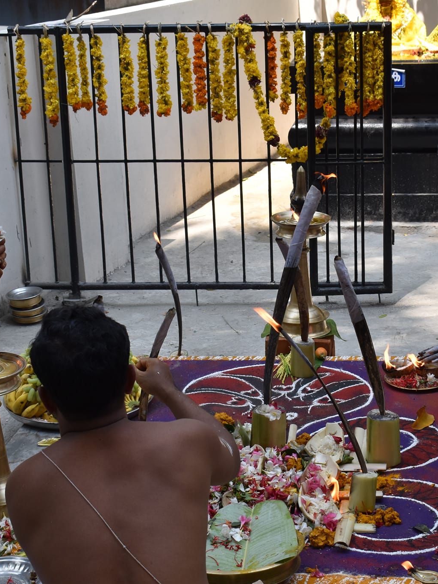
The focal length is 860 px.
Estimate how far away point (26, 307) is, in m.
5.305
